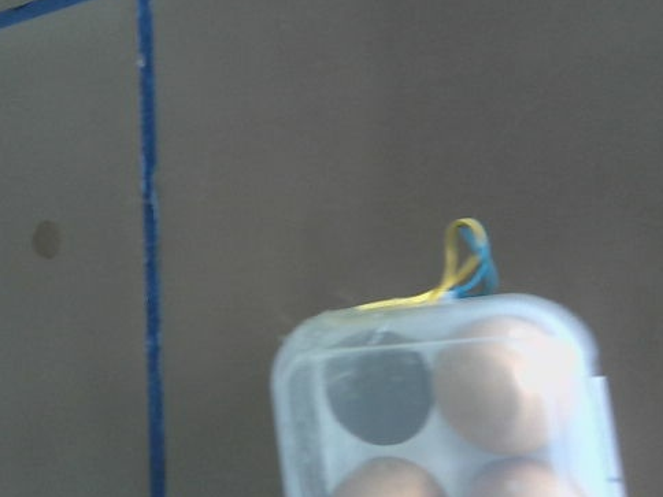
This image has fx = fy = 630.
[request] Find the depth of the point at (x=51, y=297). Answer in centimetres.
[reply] 35.5
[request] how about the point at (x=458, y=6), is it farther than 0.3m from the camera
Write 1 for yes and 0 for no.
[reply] 0
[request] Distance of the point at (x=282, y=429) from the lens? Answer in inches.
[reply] 11.1
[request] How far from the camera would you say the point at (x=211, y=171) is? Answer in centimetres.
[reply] 30.4
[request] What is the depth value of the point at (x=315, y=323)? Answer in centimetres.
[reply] 27.5
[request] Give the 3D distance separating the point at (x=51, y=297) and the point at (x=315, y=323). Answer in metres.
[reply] 0.170
